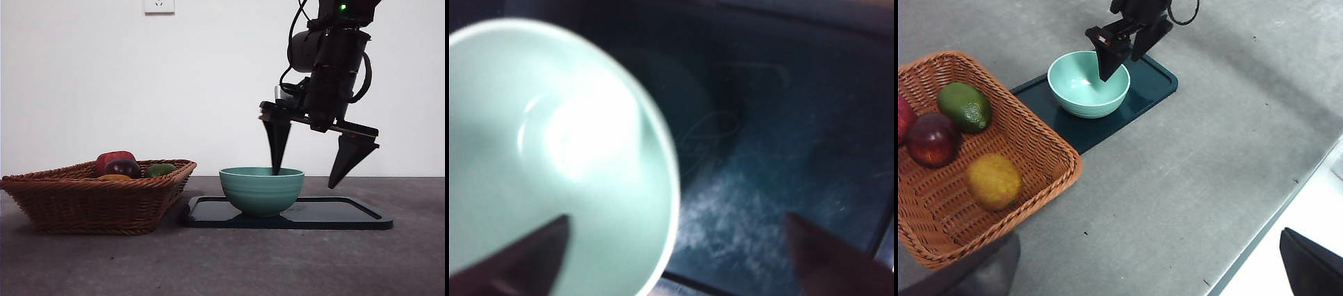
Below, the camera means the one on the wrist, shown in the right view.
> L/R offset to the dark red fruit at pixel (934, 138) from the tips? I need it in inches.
10.1 in to the left
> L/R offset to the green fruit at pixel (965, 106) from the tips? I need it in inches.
9.4 in to the left
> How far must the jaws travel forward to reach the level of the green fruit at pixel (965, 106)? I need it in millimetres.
340 mm
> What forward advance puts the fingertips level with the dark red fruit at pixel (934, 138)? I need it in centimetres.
29.1 cm
